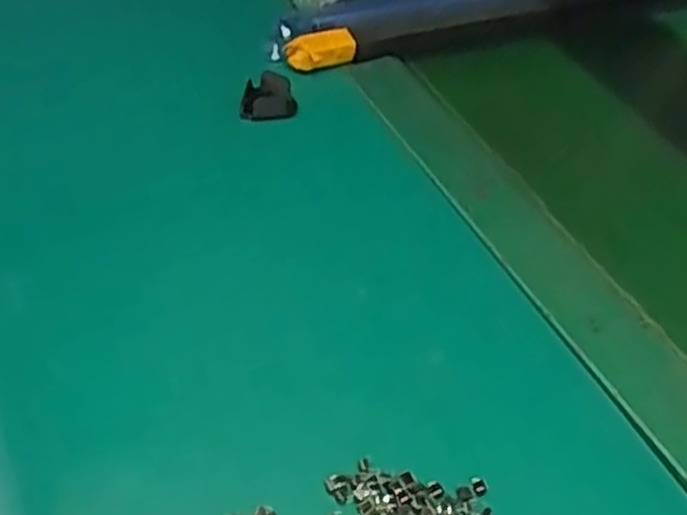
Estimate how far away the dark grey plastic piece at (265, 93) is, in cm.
54.5
